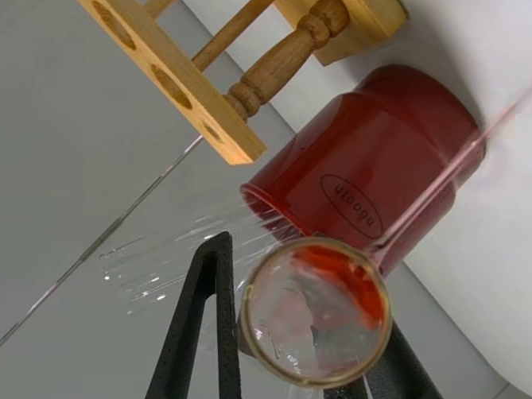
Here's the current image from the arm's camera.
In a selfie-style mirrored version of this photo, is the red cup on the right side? No.
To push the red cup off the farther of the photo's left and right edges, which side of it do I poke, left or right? Right.
